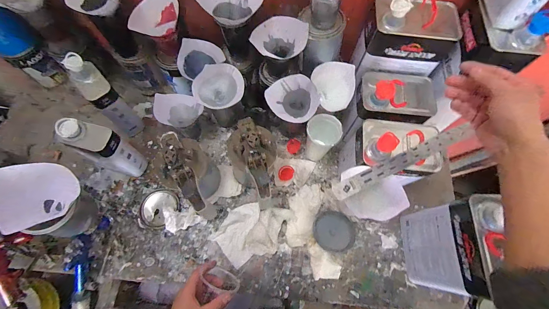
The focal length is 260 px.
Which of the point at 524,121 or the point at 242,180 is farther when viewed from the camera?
the point at 242,180

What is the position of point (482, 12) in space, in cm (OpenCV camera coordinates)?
(41.4, -28.1, 52.0)

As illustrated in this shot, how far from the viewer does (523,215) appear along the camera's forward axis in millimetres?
310

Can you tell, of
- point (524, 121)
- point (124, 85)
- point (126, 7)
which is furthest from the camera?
point (124, 85)

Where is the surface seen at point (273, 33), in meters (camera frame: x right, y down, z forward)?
(-0.003, -0.292, 0.631)

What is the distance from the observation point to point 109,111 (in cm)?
63.0

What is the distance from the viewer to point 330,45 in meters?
0.62

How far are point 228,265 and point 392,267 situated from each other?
40.4 cm

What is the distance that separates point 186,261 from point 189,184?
223 mm

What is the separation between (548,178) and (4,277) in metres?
0.97

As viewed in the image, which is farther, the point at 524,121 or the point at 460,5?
the point at 460,5

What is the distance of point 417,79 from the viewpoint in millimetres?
634

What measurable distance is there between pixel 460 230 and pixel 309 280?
13.49 inches

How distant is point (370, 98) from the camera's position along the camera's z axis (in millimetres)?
605

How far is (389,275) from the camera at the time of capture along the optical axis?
646 mm

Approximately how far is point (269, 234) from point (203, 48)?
54.3 cm

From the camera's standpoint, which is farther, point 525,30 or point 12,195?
point 525,30

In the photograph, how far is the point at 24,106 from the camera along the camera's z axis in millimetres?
763

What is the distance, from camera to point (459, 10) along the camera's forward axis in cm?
56.7

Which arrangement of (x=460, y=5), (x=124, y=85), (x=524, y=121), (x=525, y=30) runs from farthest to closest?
1. (x=124, y=85)
2. (x=460, y=5)
3. (x=525, y=30)
4. (x=524, y=121)

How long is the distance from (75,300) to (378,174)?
73.5 centimetres

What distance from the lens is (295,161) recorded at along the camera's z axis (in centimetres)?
73.7

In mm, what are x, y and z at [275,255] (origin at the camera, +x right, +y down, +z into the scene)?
(1, 249, 646)
